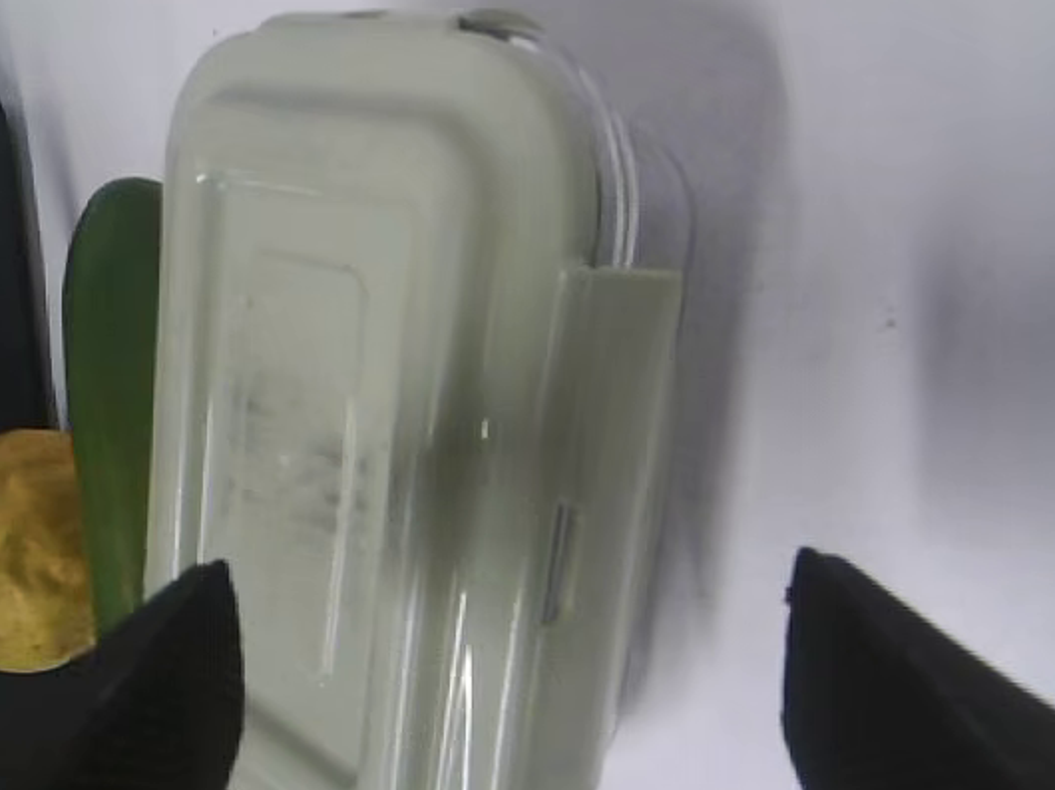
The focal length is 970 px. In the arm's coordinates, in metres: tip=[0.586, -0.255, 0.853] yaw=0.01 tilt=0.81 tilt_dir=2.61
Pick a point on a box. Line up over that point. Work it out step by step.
Box: pixel (407, 476)
Going straight down, the gripper lands at: (632, 585)
Error right in the image ≈ -0.025 m
Error up in the image ≈ 0.015 m
Image right, in the arm's axes = (cos(yaw), sin(yaw)) = (cos(0.01), sin(0.01)) = (1.000, 0.010)
Image up, in the arm's axes = (-sin(yaw), cos(yaw)) = (-0.010, 1.000)
Move = error right × image right + error up × image up = -0.025 × (1.000, 0.010) + 0.015 × (-0.010, 1.000) = (-0.025, 0.015) m
Target = tip + move = (0.586, -0.255) + (-0.025, 0.015) = (0.561, -0.240) m
Distance to move = √((-0.025)² + 0.015²) = 0.029 m
Lined up before moving (within 0.02 m)? 0.029 ≥ 0.02, so no
